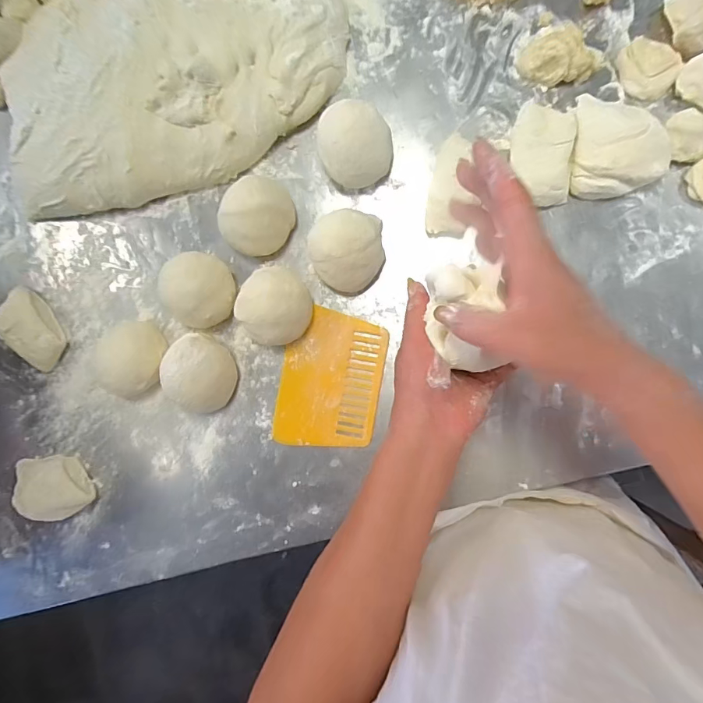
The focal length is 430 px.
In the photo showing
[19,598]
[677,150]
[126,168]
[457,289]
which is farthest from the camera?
[19,598]

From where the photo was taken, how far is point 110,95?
484 millimetres

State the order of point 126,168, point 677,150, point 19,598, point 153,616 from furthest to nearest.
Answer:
point 153,616
point 19,598
point 126,168
point 677,150

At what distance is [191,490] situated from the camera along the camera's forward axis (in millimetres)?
529

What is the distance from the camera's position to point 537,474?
1.557 ft

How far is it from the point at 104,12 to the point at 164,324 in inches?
13.76

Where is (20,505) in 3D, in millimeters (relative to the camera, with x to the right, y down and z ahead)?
(-400, 186, 525)

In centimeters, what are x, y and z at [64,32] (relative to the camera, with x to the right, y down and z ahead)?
(-32.6, -36.2, 49.3)

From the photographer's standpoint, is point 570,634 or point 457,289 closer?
point 570,634

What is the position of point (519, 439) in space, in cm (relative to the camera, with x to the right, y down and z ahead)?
(18.5, 9.7, 47.8)

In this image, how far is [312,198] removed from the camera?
50.9cm

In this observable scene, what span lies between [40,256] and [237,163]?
0.30 metres

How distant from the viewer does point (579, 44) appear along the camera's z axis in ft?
1.42

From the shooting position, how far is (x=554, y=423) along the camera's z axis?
0.47 meters

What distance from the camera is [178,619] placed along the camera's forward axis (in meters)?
1.51

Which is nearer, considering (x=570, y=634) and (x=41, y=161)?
(x=570, y=634)

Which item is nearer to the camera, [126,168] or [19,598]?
[126,168]

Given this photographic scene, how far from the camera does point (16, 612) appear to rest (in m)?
0.55

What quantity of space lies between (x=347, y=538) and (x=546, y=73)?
496 mm

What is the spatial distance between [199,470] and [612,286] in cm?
51.5

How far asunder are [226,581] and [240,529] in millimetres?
1172

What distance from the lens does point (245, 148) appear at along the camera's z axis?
1.614 feet

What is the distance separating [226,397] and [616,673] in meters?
0.43
